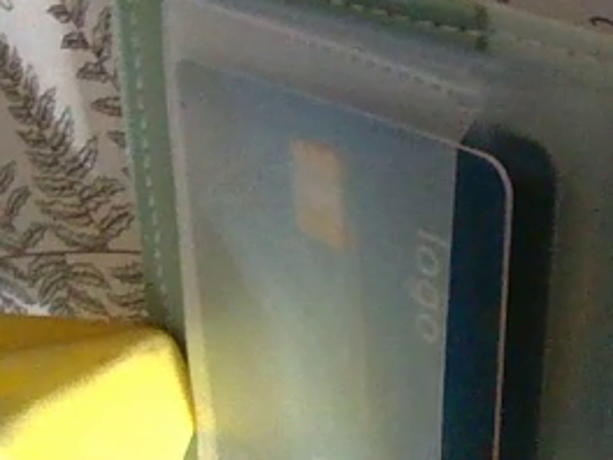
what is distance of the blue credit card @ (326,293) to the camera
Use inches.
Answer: roughly 4.5 in
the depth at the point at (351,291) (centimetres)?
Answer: roughly 10.9 cm
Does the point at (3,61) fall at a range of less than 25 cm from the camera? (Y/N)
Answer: Y
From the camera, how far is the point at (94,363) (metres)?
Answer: roughly 0.129 m
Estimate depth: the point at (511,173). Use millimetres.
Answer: roughly 89 mm
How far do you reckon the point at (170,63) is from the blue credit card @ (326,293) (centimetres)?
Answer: roughly 3.8 cm
